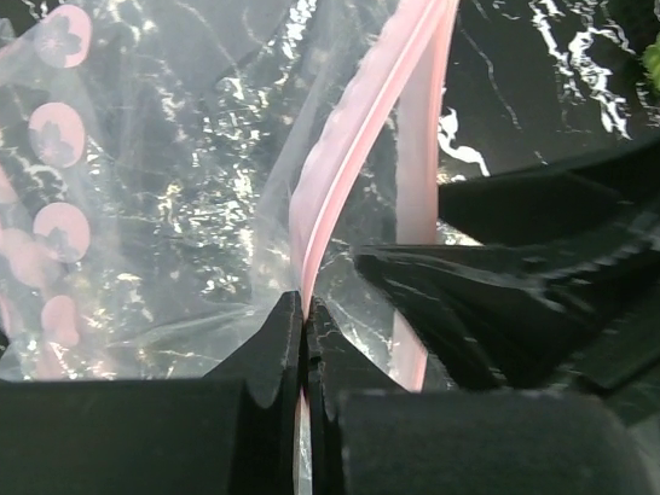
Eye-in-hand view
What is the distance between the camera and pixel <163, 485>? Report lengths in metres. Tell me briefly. Pixel <163, 485> is at a depth of 0.030 metres.
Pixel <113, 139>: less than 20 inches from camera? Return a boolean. True
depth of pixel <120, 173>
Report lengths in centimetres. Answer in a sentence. The estimated depth of pixel <120, 173> from the camera is 32.4 centimetres.
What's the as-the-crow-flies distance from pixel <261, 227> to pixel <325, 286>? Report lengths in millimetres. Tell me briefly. Between pixel <261, 227> and pixel <325, 286>, the distance is 64 millimetres.
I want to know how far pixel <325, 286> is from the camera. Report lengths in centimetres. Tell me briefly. Pixel <325, 286> appears at a camera distance of 34.6 centimetres.
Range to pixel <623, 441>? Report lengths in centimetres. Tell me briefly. Pixel <623, 441> is at a depth of 3.4 centimetres.
